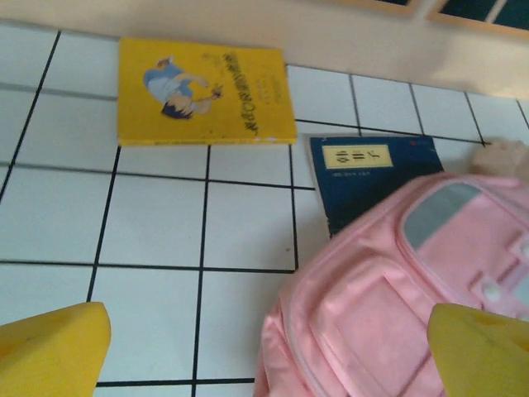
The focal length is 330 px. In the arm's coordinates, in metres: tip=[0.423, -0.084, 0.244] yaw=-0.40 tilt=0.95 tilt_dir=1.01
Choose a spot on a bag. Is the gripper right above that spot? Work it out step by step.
Bag: at (447, 239)
Going straight down, the gripper lands at: (209, 350)
Gap right in the image ≈ 0.221 m
Gap up in the image ≈ 0.100 m
Image right, in the arm's axes = (cos(yaw), sin(yaw)) = (cos(-0.40), sin(-0.40)) = (0.921, -0.389)
Image up, in the arm's axes = (-sin(yaw), cos(yaw)) = (0.389, 0.921)
Move = gap right * image right + gap up * image up = 0.221 * (0.921, -0.389) + 0.100 * (0.389, 0.921) = (0.242, 0.006) m
Goal = tip + move = (0.423, -0.084) + (0.242, 0.006) = (0.665, -0.078) m
Distance to move = sqrt(0.242^2 + 0.006^2) = 0.242 m
Lined up (within 0.02 m)? 0.242 >= 0.02, so no
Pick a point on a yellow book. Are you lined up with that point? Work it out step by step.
Yellow book: at (188, 93)
Going straight down, the gripper lands at: (209, 350)
Gap right in the image ≈ -0.048 m
Gap up in the image ≈ 0.284 m
Image right, in the arm's axes = (cos(yaw), sin(yaw)) = (cos(-0.40), sin(-0.40)) = (0.921, -0.389)
Image up, in the arm's axes = (-sin(yaw), cos(yaw)) = (0.389, 0.921)
Move = gap right * image right + gap up * image up = -0.048 * (0.921, -0.389) + 0.284 * (0.389, 0.921) = (0.066, 0.280) m
Goal = tip + move = (0.423, -0.084) + (0.066, 0.280) = (0.489, 0.196) m
Distance to move = sqrt(0.066^2 + 0.280^2) = 0.288 m
Lined up (within 0.02 m)? 0.288 >= 0.02, so no
